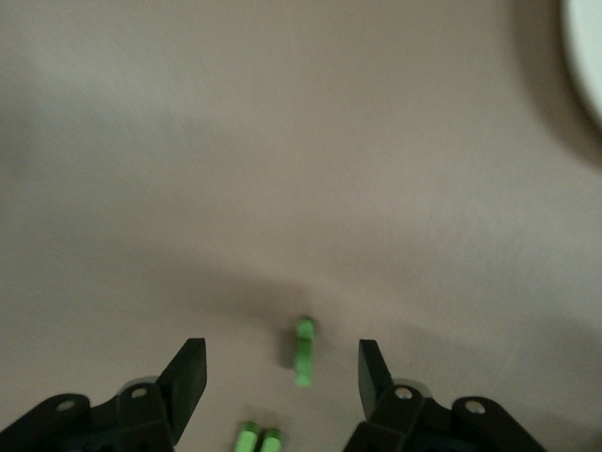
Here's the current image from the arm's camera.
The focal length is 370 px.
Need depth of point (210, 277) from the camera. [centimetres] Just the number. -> 20.0
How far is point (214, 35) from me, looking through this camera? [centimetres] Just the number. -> 18.2
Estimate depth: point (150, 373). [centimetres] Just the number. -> 20.8
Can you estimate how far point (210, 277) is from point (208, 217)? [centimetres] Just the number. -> 3.3
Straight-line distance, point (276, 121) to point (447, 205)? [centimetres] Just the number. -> 10.1
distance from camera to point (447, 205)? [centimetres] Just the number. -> 19.5
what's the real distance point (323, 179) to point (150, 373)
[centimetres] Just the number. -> 14.7
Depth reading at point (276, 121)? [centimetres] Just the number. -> 18.9
